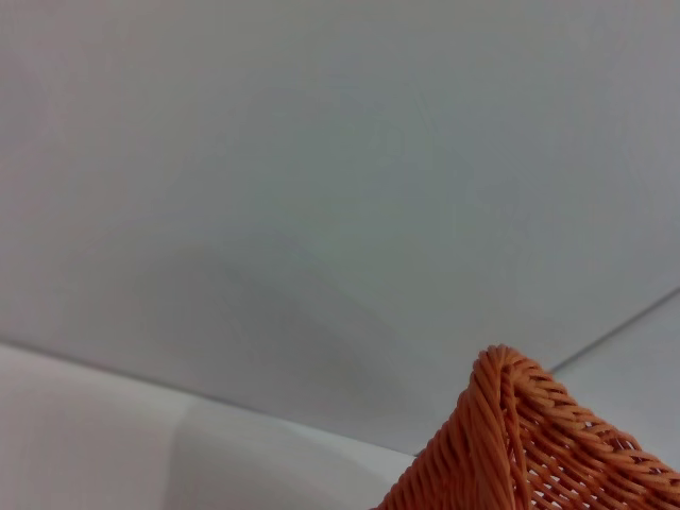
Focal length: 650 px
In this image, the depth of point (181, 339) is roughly 11.9 inches.
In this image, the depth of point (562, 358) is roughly 15.4 inches.
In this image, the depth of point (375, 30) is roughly 8.3 inches.
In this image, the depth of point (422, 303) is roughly 12.7 inches.
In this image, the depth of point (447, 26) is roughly 8.5 inches.
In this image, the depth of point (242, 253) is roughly 10.6 inches.
